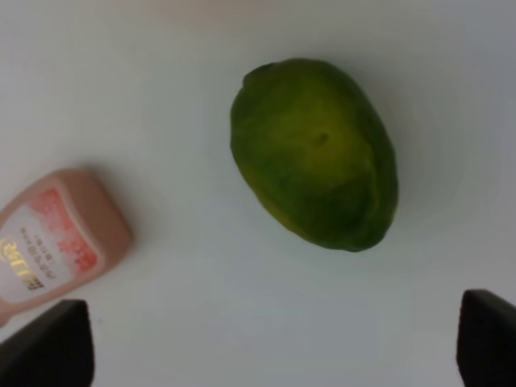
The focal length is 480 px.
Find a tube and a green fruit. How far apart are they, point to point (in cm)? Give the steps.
Tube: at (56, 243), depth ≈ 23.2 cm
Green fruit: at (314, 154), depth ≈ 18.4 cm
Offset in the image plane ≈ 12.3 cm
Depth offset = 23.2 − 18.4 = 4.8 cm
Distance = √(offset in the image plane² + depth offset²) = √(12.3² + 4.8²) = 13.2 cm
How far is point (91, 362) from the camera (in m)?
0.121
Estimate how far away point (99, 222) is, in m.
0.242
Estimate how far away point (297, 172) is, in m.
0.187
